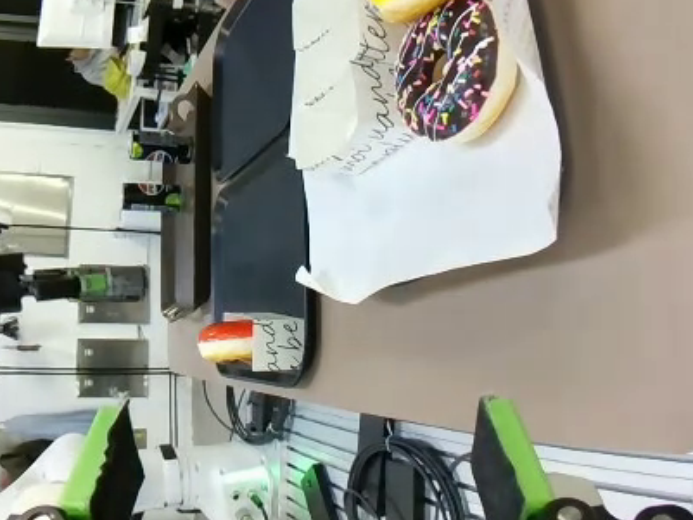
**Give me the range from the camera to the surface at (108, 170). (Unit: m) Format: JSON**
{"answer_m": 3.913}

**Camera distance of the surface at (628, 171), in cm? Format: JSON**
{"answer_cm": 27.4}

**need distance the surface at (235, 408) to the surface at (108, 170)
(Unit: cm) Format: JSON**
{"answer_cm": 322.8}

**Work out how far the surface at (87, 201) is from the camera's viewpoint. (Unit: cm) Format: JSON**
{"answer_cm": 384.1}

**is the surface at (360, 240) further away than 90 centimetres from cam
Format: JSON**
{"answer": false}

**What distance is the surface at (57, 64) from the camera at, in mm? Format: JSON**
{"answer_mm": 3824}

